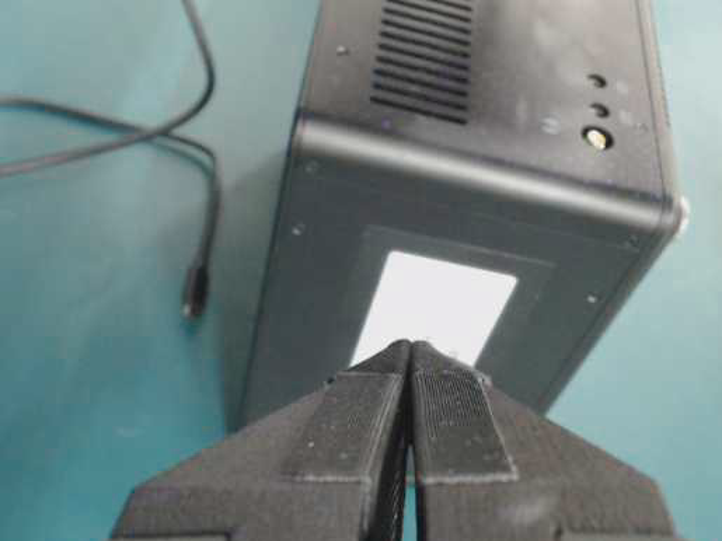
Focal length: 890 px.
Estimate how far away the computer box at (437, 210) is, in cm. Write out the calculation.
Real span ≈ 12.0 cm
Edges: (279, 210), (682, 210)
Span in pixels = 682 − 279 = 403 px
Depth = focal length × real span ÷ span in pixels = 890 × 12.0 ÷ 403 = 26.5 cm
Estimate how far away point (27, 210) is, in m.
0.442
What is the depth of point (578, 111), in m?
0.277
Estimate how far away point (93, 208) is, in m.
0.453
